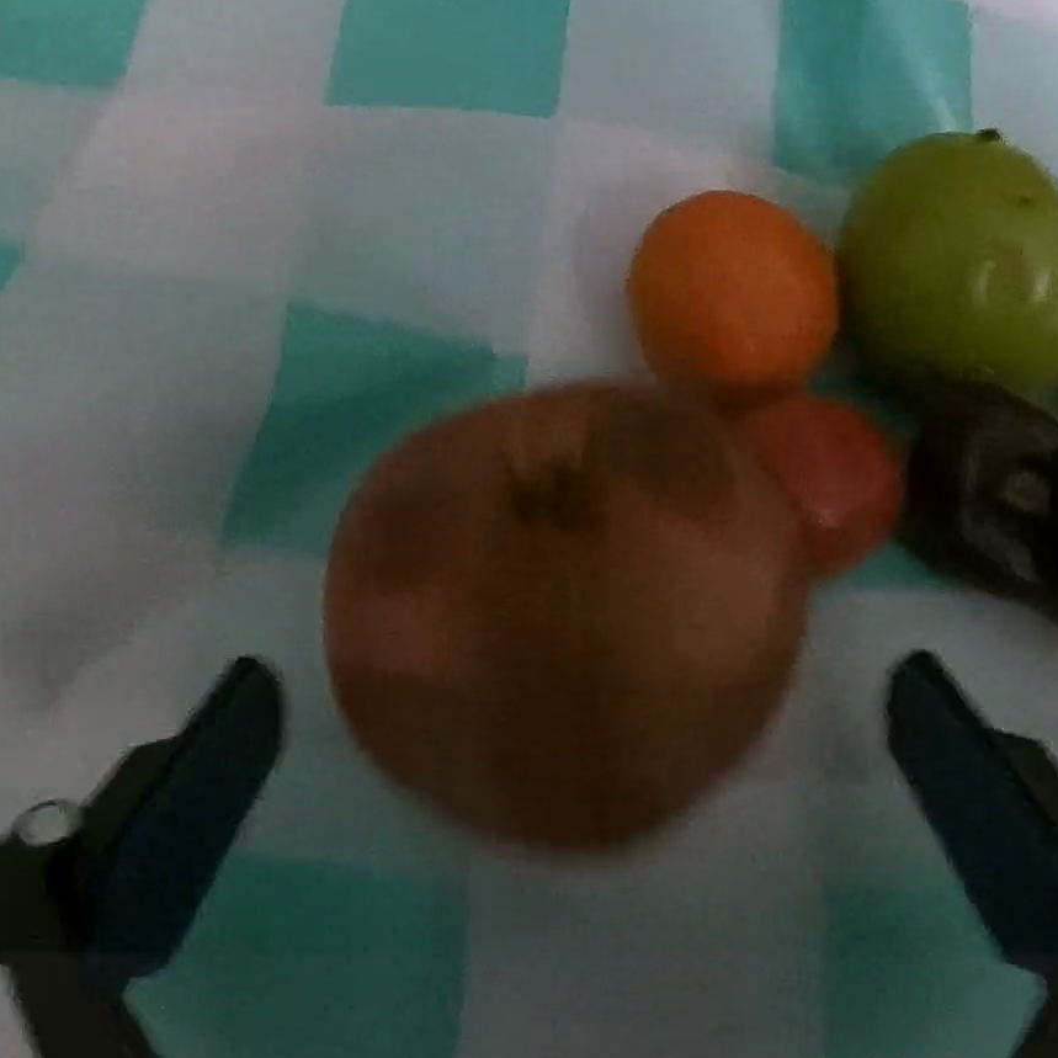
If I poke the right side of the brown fruit at [561, 618], as seen in the image, does it move closer to the tomato at [838, 471]? Return JSON.
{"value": "no"}

To have a horizontal scan of the image reach the tomato at [838, 471] before the brown fruit at [561, 618], should it begin at the left or right edge? Return JSON.
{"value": "right"}

Does the brown fruit at [561, 618] fail to be farther from the camera than the tomato at [838, 471]? Return JSON.
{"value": "yes"}

